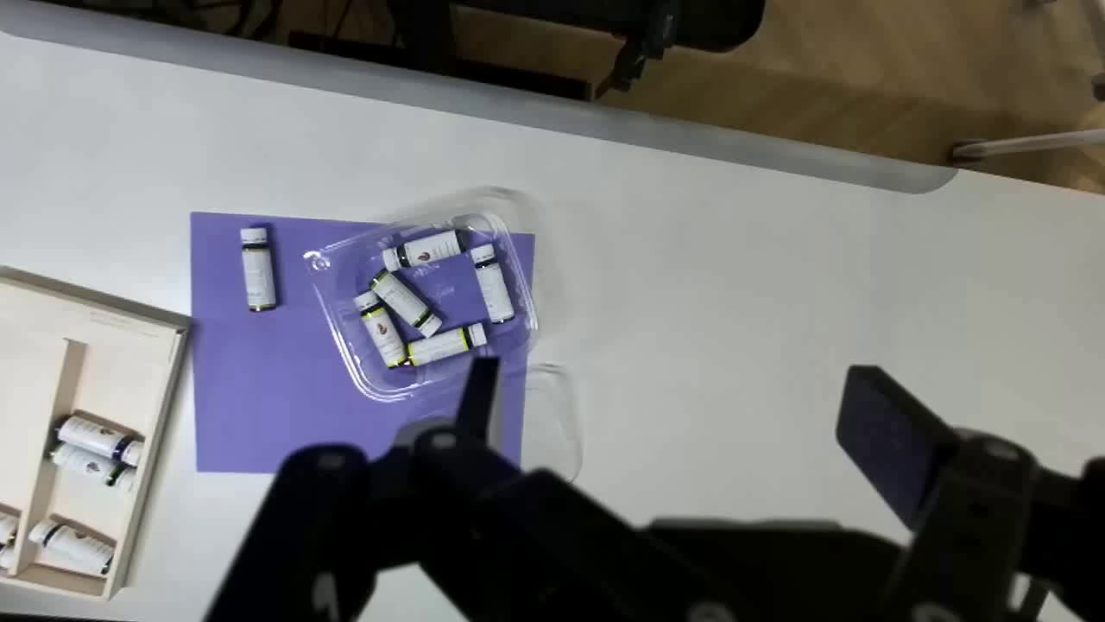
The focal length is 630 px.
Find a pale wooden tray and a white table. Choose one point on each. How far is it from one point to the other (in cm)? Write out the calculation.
Pale wooden tray: at (154, 390), depth: about 61.1 cm
White table: at (735, 259), depth: about 67.4 cm
Gap across the image: about 59.2 cm
Depth gap = 67.4 - 61.1 = 6.3 cm
Straight-line distance = sqrt(gap across the image^2 + depth gap^2) = sqrt(59.2^2 + 6.3^2) = 59.5 cm
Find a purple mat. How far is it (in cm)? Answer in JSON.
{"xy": [259, 390], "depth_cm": 63.0}
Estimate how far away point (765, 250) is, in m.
0.677
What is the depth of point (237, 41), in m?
0.584
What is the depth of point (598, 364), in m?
0.673
